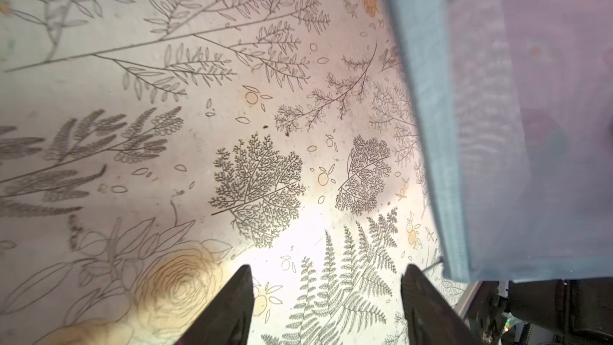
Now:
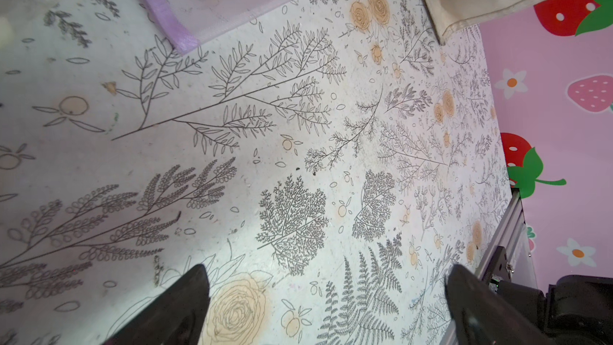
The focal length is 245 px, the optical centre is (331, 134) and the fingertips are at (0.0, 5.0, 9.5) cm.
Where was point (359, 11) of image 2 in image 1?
out of view
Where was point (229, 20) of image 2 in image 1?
out of view
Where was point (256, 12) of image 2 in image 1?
out of view
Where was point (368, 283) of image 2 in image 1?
[355, 261]
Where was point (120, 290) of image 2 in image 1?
[22, 253]
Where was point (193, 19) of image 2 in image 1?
out of view
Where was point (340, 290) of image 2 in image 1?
[319, 267]
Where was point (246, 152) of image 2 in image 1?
[195, 102]
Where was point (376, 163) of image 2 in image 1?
[367, 129]
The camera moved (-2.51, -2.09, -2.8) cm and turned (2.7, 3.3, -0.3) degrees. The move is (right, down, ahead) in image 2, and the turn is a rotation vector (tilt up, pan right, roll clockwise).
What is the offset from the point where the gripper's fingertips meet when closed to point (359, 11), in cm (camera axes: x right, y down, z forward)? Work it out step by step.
Same point in image 1: out of view, so can't triangulate
Depth ≈ 24.5 cm
Right of the camera ≈ 2.8 cm
Down from the camera ≈ -11.5 cm
From the fingertips = (right, down, depth) − fingertips = (2.8, -11.5, 24.5) − (0.0, 5.0, 9.5) = (2.8, -16.5, 15.0) cm
Would closing now pinch that exact spot? no
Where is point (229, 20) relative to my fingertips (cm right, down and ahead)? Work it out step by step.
Same point in image 1: out of view, so can't triangulate
Depth ≈ 15.5 cm
Right of the camera ≈ -6.5 cm
Down from the camera ≈ -6.8 cm
From the fingertips = (right, down, depth) − fingertips = (-6.5, -6.8, 15.5) − (0.0, 5.0, 9.5) = (-6.5, -11.8, 6.0) cm
Would closing now pinch that exact spot? no
